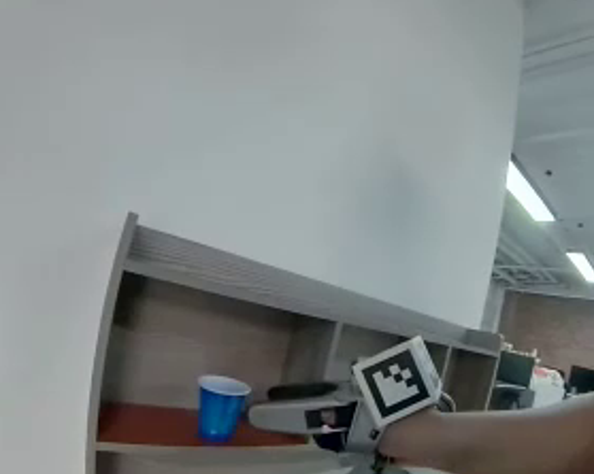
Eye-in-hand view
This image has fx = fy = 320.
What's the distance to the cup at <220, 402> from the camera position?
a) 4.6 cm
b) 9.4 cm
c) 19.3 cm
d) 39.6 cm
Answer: d
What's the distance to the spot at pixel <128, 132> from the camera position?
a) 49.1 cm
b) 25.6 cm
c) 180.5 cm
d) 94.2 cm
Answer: a
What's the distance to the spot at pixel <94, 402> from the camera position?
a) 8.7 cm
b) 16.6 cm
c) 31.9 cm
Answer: c
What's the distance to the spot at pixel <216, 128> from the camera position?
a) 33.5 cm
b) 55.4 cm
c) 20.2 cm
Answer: b
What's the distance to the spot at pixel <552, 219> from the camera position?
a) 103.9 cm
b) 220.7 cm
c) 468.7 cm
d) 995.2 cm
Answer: b
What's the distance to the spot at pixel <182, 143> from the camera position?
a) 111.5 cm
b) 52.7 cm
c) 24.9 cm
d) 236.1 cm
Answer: b
